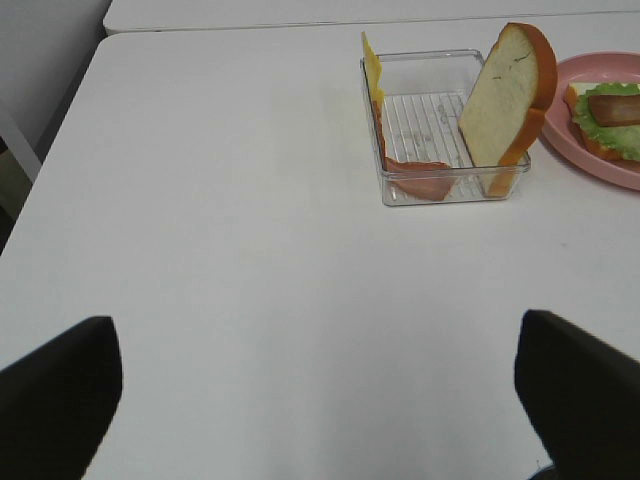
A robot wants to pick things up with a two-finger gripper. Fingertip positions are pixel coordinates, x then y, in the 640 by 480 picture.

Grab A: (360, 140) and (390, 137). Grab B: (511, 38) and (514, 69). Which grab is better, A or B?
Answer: A

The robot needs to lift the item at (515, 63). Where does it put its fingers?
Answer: [[476, 47], [564, 80]]

